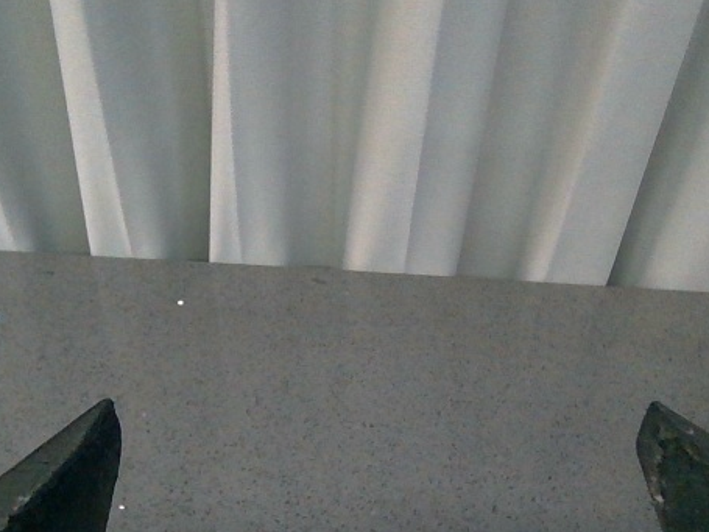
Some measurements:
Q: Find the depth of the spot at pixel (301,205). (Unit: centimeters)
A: The camera is 66.6 centimeters from the spot at pixel (301,205).
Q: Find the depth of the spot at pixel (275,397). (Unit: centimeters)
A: The camera is 50.1 centimeters from the spot at pixel (275,397).
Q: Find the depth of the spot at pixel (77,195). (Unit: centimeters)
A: The camera is 65.3 centimeters from the spot at pixel (77,195).
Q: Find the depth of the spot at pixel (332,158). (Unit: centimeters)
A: The camera is 64.5 centimeters from the spot at pixel (332,158).
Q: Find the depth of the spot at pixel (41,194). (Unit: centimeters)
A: The camera is 65.8 centimeters from the spot at pixel (41,194).
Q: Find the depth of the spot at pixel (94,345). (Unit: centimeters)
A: The camera is 53.9 centimeters from the spot at pixel (94,345).
